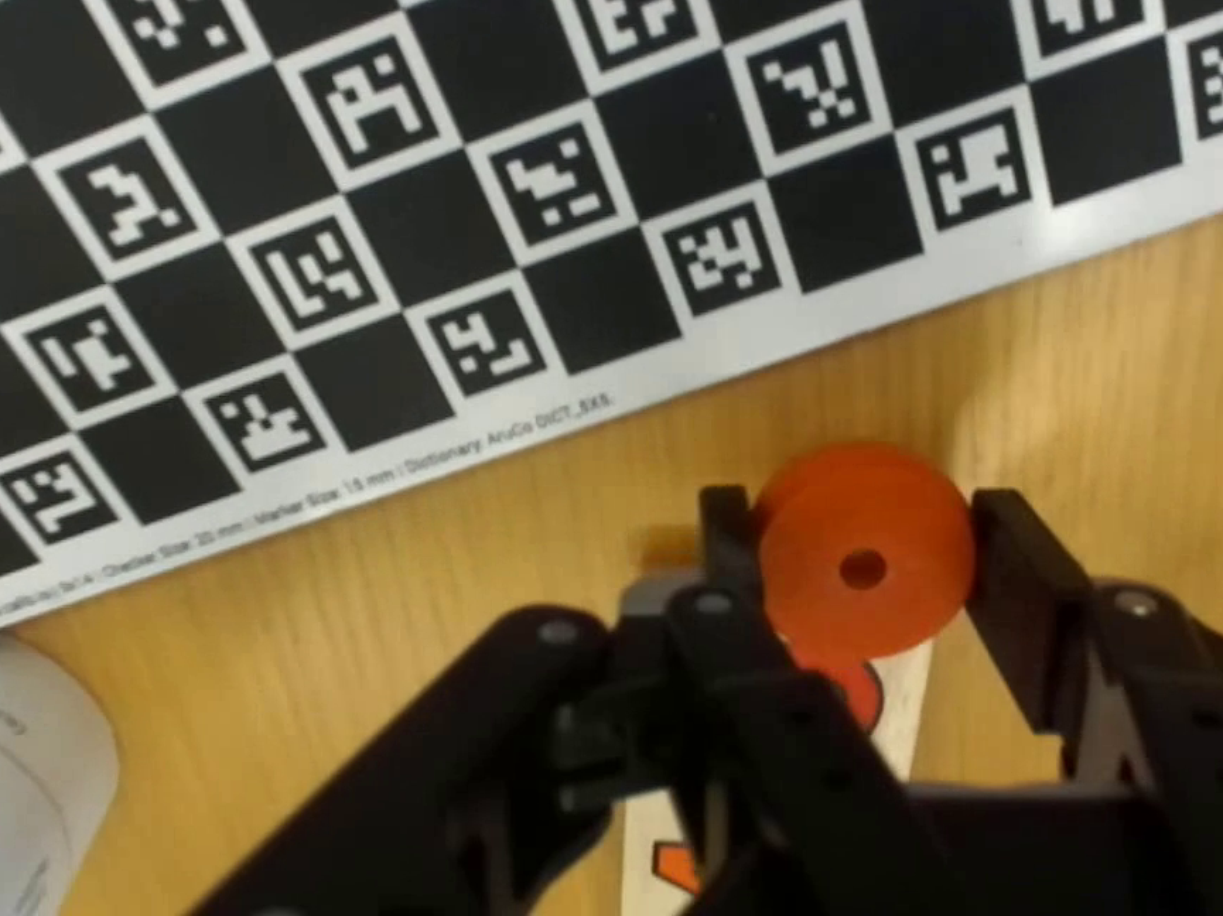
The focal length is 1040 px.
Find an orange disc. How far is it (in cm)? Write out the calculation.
Location: (864, 519)
Edges: (818, 447), (908, 649)
Span in pixels = √((908 - 818)² + (649 - 447)²) = 221 px
Real span ≈ 3.6 cm
Depth = focal length · real span / span in pixels = 1040 · 3.6 / 221 = 16.9 cm
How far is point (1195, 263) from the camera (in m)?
0.17
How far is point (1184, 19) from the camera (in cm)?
14.7
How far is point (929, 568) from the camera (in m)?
0.16
